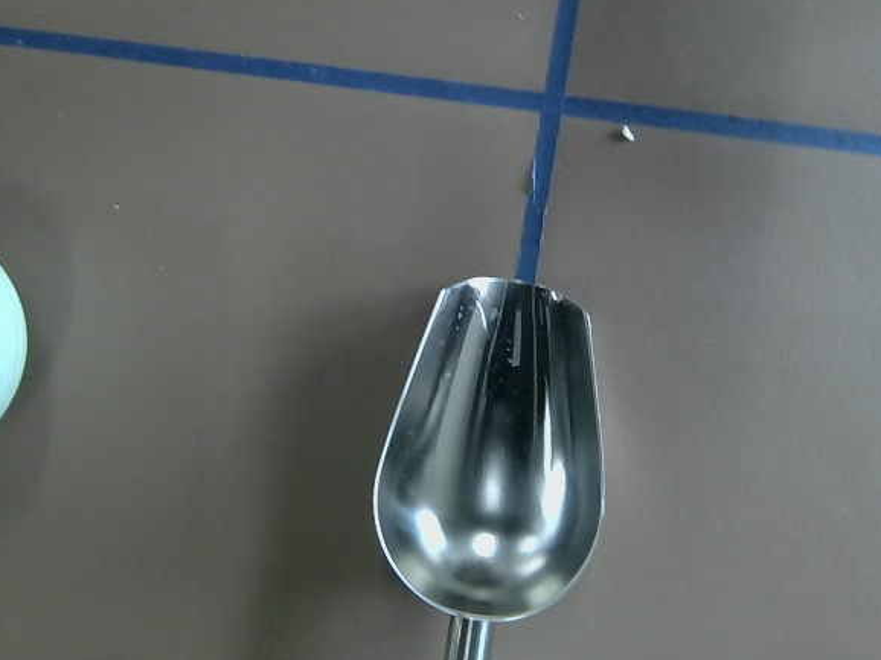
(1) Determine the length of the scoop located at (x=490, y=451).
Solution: 14.9 cm
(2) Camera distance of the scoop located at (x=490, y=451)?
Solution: 31.4 cm
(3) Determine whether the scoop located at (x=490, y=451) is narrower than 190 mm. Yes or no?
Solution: yes
